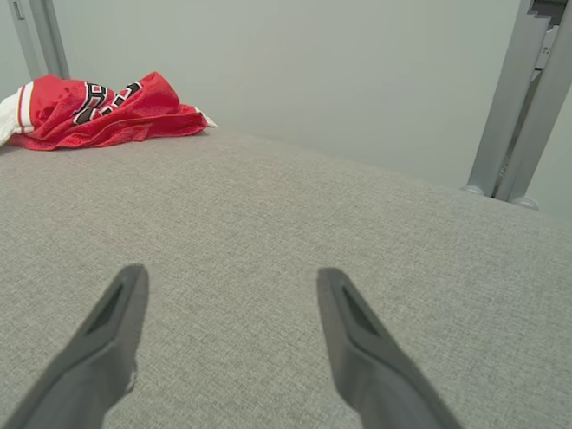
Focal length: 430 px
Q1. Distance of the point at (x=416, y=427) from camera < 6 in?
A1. Yes.

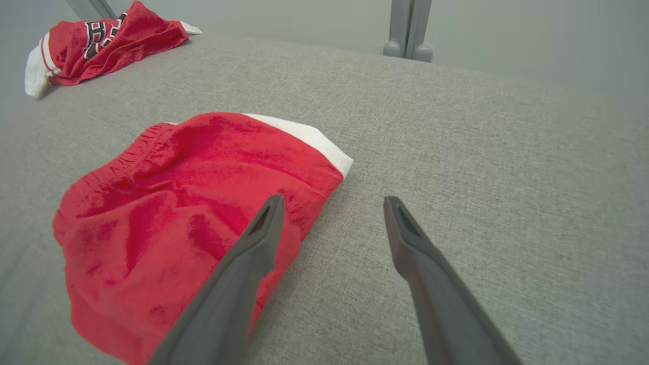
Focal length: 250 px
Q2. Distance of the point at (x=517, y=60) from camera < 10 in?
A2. No.

